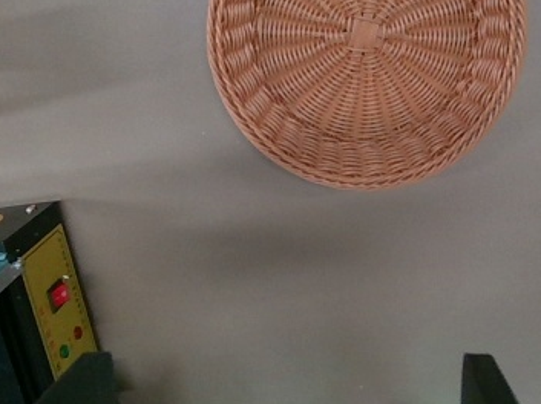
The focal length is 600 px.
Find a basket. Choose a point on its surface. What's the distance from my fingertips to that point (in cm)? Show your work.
Where the fingertips would meet: pixel (292, 363), depth ≈ 16.3 cm
Basket: pixel (368, 20), depth ≈ 58.0 cm
Forward = object depth − fingertip depth = 58.0 − 16.3 = 41.7 cm
Right of the fingertips ≈ 4.3 cm
Down from the fingertips ≈ -20.2 cm
Total distance = √(forward² + right² + down²) = √(41.7² + 4.3² + (-20.2)²) = 46.5 cm
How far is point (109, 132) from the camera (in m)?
0.62
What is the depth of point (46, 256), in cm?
59.3
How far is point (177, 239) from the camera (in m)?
0.66
